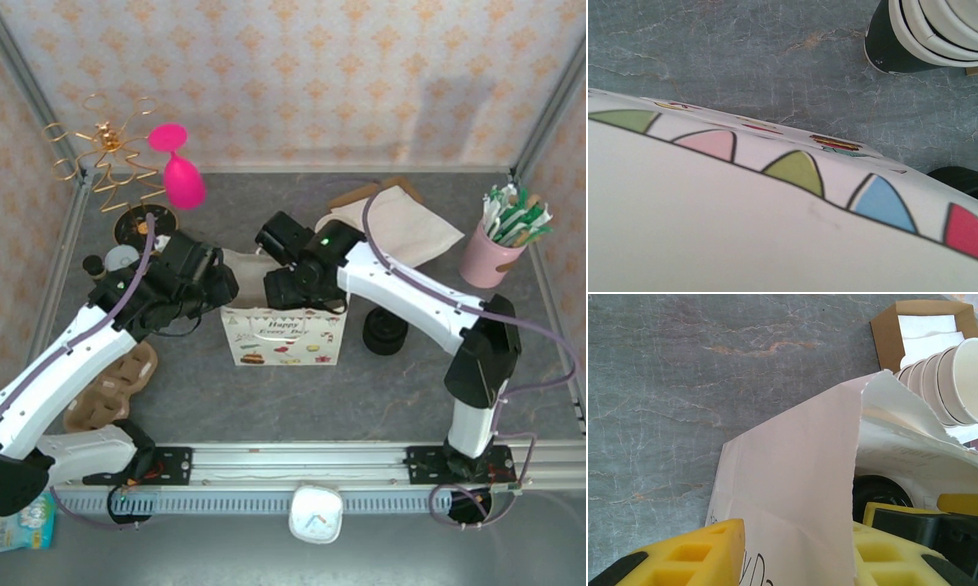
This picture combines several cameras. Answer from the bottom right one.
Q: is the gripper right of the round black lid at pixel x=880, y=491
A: Nope
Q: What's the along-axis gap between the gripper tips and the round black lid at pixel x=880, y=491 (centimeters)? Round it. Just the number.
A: 11
